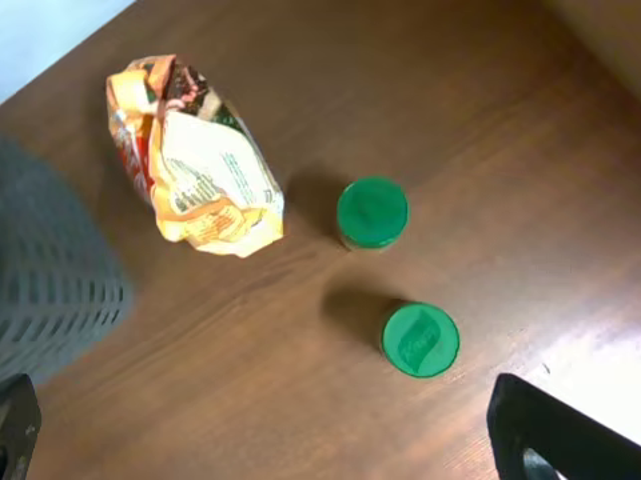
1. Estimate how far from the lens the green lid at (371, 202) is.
Roughly 40.5 centimetres.
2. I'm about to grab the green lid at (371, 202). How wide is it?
Roughly 6.5 centimetres.
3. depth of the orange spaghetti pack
Roughly 40.4 centimetres.
